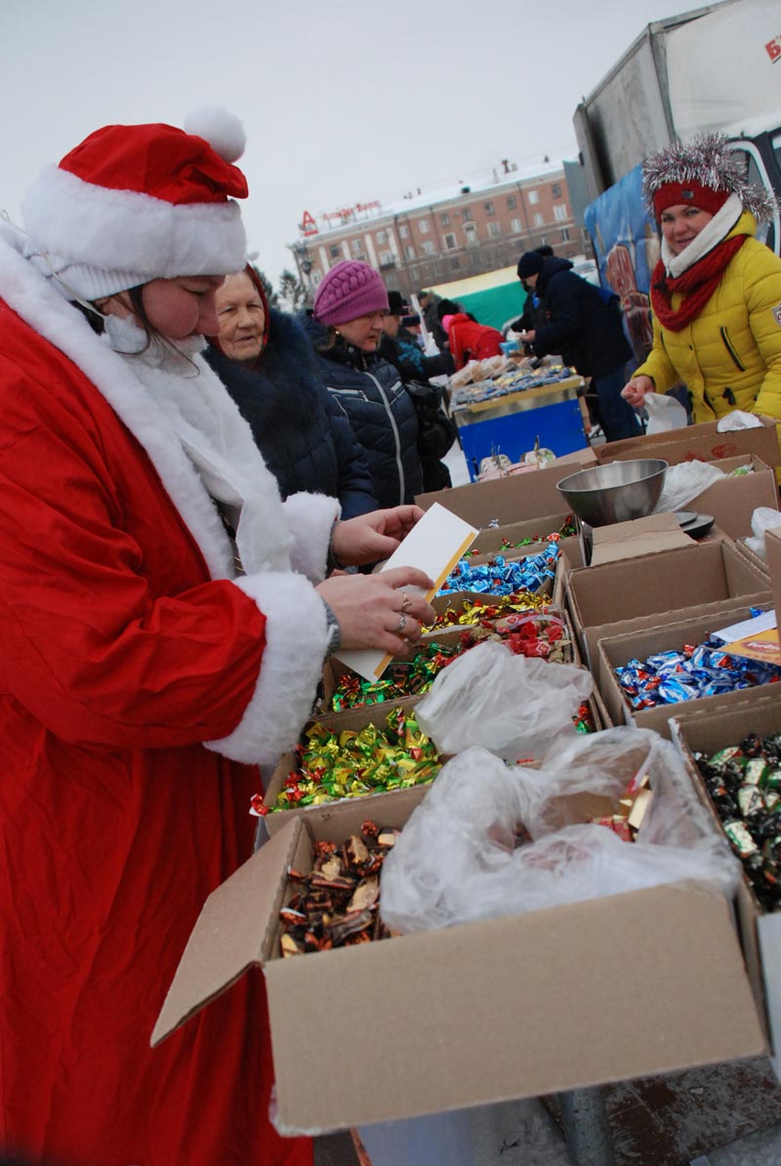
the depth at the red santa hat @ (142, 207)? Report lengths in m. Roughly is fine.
The red santa hat @ (142, 207) sits about 1.07 m away.
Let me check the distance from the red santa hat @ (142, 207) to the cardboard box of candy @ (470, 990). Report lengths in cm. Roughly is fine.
That's roughly 85 cm.
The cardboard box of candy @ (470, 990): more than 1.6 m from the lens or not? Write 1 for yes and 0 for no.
0
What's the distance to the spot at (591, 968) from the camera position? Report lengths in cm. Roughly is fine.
Maybe 81 cm.
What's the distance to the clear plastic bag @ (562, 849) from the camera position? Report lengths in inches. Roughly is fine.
It's 37 in away.
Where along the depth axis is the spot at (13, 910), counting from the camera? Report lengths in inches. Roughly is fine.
It's 44 in away.
